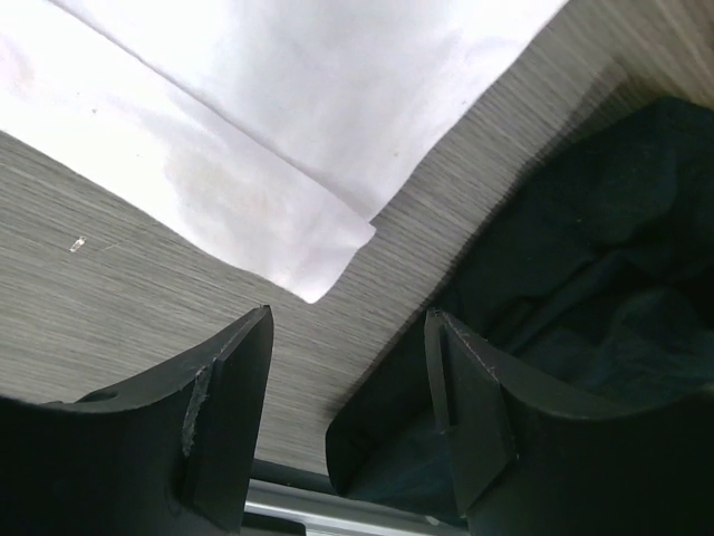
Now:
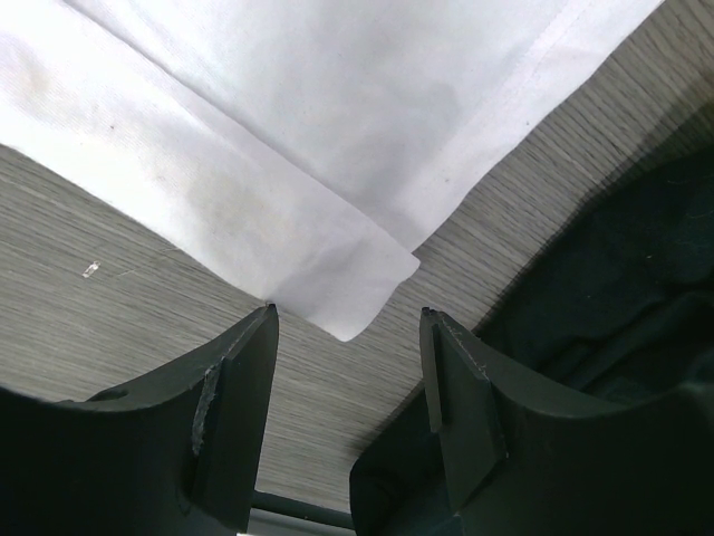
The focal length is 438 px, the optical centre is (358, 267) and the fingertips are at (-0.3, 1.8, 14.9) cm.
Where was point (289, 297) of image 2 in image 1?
[259, 265]
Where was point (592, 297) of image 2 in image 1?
[533, 259]
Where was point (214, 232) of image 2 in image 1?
[189, 206]
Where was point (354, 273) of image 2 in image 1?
[317, 241]
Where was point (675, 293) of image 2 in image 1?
[602, 252]
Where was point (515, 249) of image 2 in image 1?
[464, 218]
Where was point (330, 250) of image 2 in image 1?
[295, 221]
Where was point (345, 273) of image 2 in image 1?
[308, 242]
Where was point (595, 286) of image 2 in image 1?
[534, 249]
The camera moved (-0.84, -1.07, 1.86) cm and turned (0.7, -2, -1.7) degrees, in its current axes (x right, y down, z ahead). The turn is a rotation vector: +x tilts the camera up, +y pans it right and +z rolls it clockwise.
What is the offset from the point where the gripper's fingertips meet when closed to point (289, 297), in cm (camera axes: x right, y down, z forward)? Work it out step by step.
Match in image 1: (259, 265)
Lens distortion: small
Without the rotation = (259, 265) rotated by (-0.7, 2, 1.7) degrees = (275, 268)
Disparity in y = 268 − 297 = -29 px
Pixels from centre = 268 − 267 = 1 px
Depth = (focal length × move down − pixels from centre × move ahead) ÷ disparity = (438 × (-1.07) − 1 × 1.86) ÷ (-29) = (-468.66 − 1.86) ÷ (-29) = -470.52 ÷ (-29) = 16.2 cm
Right of the camera = (x − centre x) × depth ÷ focal length = (289 − 358) × 16.2 ÷ 438 = -2.6 cm
Down from the camera = (y − centre y) × depth ÷ focal length = (297 − 267) × 16.2 ÷ 438 = 1.1 cm
From the fingertips = (right, down, depth) − fingertips = (-2.6, 1.1, 16.2) − (-0.3, 1.8, 14.9) = (-2.3, -0.7, 1.3) cm
If I closed now, would that point be between the fingertips? maybe
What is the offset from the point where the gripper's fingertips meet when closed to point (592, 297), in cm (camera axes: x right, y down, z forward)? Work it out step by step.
Match in image 1: (533, 259)
Lens distortion: small
Without the rotation = (533, 259) rotated by (-0.7, 2, 1.7) degrees = (551, 270)
Disparity in x = 551 − 592 = -41 px
Pixels from centre = 551 − 358 = 193 px
Depth = (focal length × move right − pixels from centre × move ahead) ÷ disparity = (438 × (-0.84) − 193 × 1.86) ÷ (-41) = (-367.92 − 358.98) ÷ (-41) = -726.9 ÷ (-41) = 17.7 cm
Right of the camera = (x − centre x) × depth ÷ focal length = (592 − 358) × 17.7 ÷ 438 = 9.5 cm
Down from the camera = (y − centre y) × depth ÷ focal length = (297 − 267) × 17.7 ÷ 438 = 1.2 cm
From the fingertips = (right, down, depth) − fingertips = (9.5, 1.2, 17.7) − (-0.3, 1.8, 14.9) = (9.8, -0.6, 2.8) cm
If I closed now, would that point be between the fingertips? no
